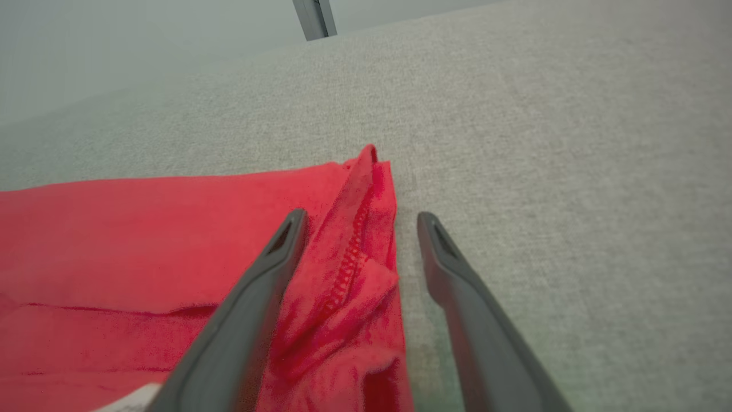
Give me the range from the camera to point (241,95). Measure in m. 0.216 m
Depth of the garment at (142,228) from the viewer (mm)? 132 mm
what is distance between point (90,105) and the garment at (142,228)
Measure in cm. 28.3 cm
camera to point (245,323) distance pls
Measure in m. 0.064 m
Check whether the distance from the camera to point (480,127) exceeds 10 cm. Yes
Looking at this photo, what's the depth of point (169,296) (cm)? 10.8 cm
